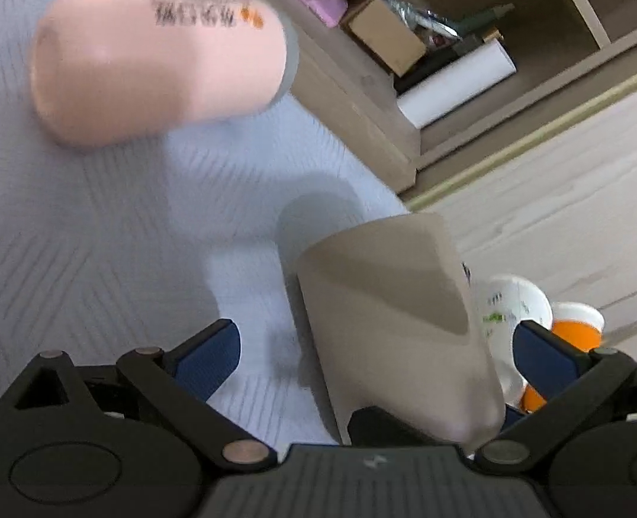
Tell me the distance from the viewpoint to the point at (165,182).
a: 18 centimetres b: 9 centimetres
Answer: a
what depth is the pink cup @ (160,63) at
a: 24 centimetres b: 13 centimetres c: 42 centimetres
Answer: b
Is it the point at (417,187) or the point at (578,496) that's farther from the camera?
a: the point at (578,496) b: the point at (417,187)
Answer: b
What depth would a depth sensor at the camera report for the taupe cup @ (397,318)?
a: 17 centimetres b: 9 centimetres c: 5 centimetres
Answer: a
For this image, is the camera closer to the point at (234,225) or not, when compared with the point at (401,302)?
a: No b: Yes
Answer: a
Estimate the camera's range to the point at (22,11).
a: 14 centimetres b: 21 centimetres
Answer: a
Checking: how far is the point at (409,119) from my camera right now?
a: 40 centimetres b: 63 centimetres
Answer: b
